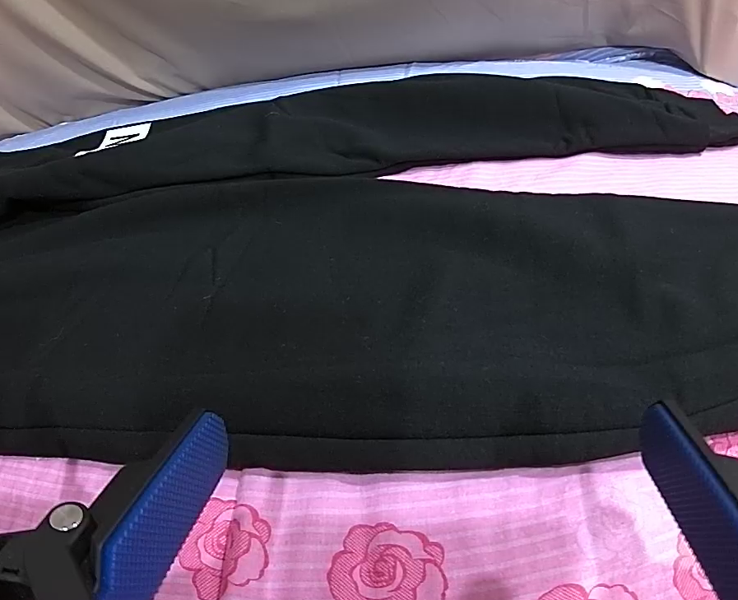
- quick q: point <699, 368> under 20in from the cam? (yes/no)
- Yes.
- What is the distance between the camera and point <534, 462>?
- 6.8in.
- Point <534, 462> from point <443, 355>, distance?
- 2.2in.
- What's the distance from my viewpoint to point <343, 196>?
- 10.9in.
